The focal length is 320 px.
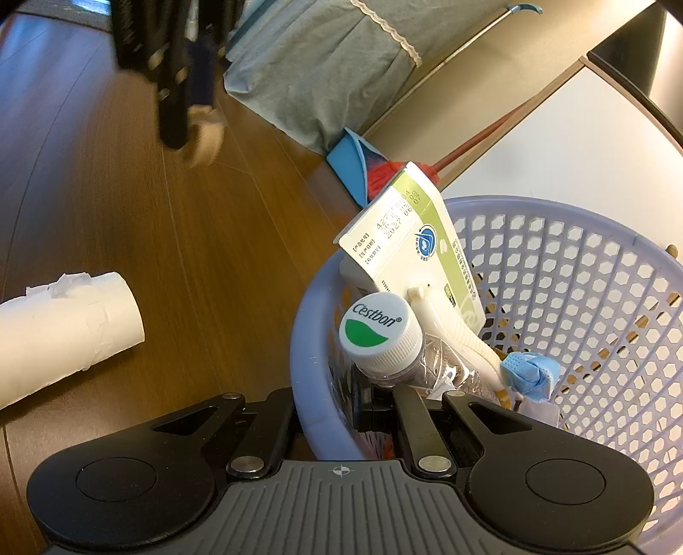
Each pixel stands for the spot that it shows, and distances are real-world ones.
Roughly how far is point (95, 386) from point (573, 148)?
621 millimetres

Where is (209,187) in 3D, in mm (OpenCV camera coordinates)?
(-151, -132, 324)

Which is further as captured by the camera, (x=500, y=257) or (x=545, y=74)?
(x=545, y=74)

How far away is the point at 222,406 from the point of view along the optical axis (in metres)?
0.078

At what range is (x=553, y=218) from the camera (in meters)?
0.189

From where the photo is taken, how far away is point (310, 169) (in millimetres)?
622

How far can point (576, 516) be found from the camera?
0.116 ft

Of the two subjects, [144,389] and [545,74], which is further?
[545,74]

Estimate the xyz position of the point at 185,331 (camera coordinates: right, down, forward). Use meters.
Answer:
(-0.109, 0.019, 0.202)

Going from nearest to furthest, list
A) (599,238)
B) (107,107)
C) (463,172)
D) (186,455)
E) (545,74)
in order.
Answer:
(186,455) → (599,238) → (107,107) → (463,172) → (545,74)

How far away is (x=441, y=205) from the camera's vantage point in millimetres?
167

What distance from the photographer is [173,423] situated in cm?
6.9

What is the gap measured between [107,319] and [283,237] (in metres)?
0.262

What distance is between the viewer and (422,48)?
58.3cm

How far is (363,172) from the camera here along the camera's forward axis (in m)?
0.682

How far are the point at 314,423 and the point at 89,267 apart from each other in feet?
0.626

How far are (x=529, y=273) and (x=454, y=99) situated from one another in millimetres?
853

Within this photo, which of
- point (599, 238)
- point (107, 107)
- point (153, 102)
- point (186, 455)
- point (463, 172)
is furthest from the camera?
point (463, 172)

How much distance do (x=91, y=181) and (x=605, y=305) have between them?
417 mm

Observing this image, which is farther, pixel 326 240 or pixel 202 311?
pixel 326 240

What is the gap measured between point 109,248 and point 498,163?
20.95 inches

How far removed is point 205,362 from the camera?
0.200 meters

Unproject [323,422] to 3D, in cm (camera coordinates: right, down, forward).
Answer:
(-0.5, 3.2, 8.4)
